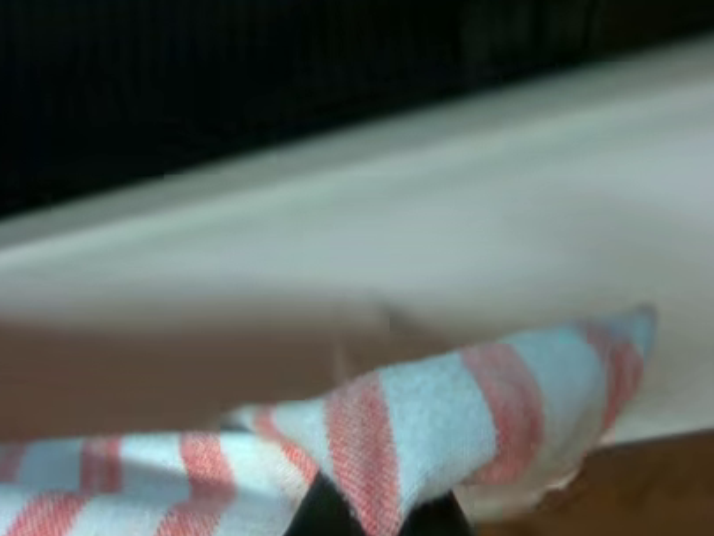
Who's closer to the camera, the spot at [392, 184] or the spot at [295, 335]?
=> It looks like the spot at [392, 184] is nearer.
Which is the closer of the two, the spot at [415, 108] or the spot at [60, 198]?
=> The spot at [415, 108] is nearer the lens.
Is the spot at [422, 187] nearer than 60 centimeters to the camera or not? Write 1 for yes and 0 for no.
=> 1
What's the distance from my viewpoint to the spot at [438, 161]?
=> The depth is 37.5 centimeters.
Tell me if the spot at [422, 238] is nearer to the camera than 65 centimeters. Write 1 for yes and 0 for no.
=> 1
